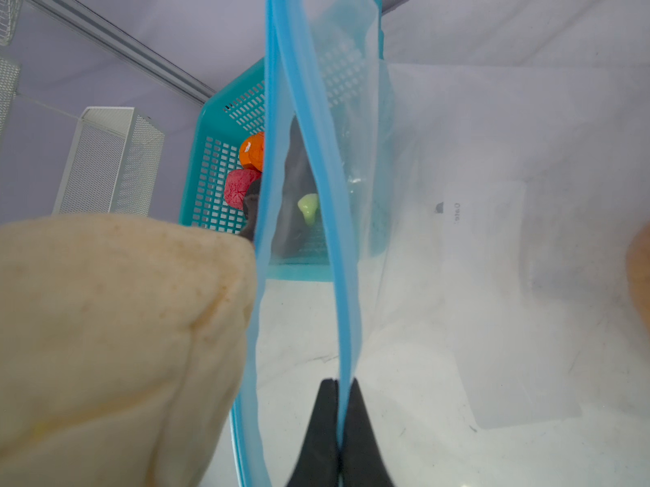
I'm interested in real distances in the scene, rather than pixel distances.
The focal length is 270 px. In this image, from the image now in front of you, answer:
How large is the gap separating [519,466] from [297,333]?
0.828ft

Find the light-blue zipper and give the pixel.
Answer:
[331, 211]

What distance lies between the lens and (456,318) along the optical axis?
245mm

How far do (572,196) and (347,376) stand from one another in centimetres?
23.2

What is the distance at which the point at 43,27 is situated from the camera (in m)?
0.46

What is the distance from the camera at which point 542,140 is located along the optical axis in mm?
223

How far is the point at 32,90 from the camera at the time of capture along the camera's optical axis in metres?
0.46

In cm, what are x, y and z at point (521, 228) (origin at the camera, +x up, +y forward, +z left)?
(1.2, 22.3, -16.5)

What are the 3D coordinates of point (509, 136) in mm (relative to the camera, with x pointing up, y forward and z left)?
(92, 240, -168)

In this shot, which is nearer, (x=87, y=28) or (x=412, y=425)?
(x=412, y=425)

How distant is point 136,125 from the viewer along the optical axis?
42.1 centimetres

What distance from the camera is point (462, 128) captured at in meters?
0.27

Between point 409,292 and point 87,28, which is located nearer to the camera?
point 409,292

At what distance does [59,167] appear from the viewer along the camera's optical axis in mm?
473

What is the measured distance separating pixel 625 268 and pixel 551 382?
0.09 meters

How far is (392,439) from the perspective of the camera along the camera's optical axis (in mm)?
266

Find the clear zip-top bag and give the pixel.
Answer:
(500, 169)

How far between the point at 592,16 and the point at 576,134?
97mm

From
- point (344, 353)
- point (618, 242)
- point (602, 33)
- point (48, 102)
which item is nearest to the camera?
point (344, 353)
